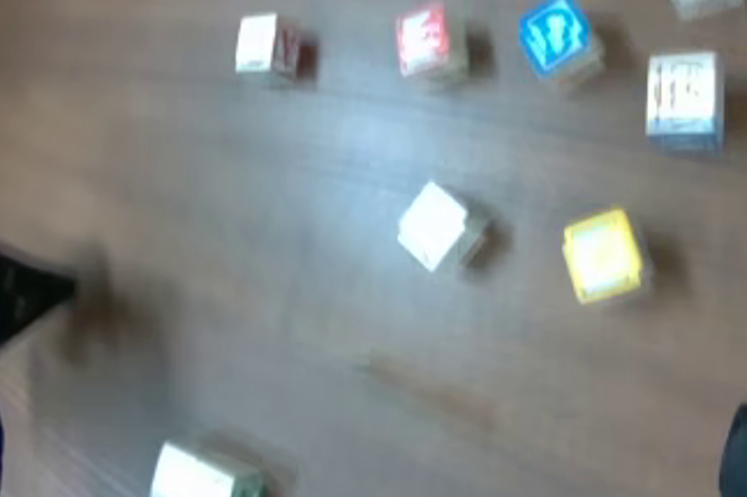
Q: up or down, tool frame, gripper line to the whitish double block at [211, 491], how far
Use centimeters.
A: 27.7 cm down
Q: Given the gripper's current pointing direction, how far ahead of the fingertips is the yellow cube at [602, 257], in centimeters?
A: 22.3 cm
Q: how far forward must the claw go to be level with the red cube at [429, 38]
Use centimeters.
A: 34.2 cm
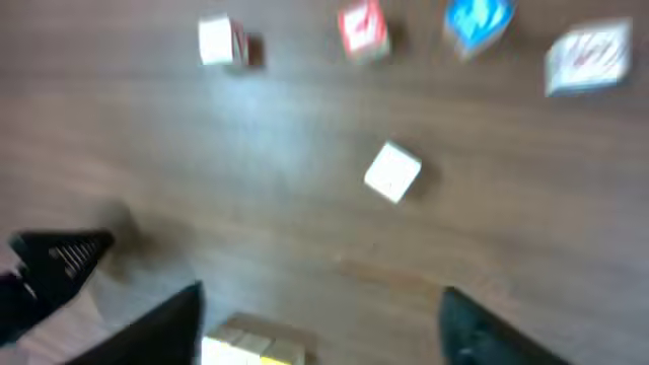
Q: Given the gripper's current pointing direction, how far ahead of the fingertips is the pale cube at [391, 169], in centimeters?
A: 14.2 cm
